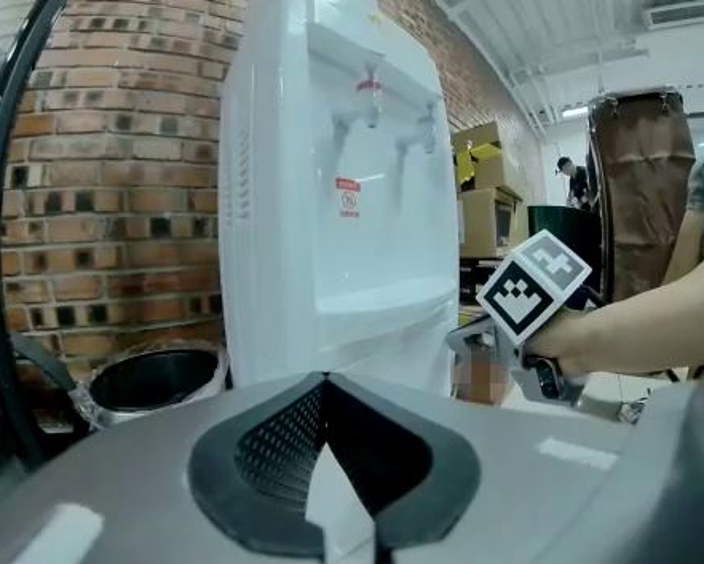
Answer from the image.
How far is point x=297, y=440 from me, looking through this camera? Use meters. 0.08 meters
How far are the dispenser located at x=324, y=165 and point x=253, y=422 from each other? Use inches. 9 inches
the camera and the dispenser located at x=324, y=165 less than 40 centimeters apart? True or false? true
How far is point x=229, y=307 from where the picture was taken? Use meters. 0.34 meters
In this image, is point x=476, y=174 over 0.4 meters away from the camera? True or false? true
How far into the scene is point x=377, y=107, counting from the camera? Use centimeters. 20 centimeters
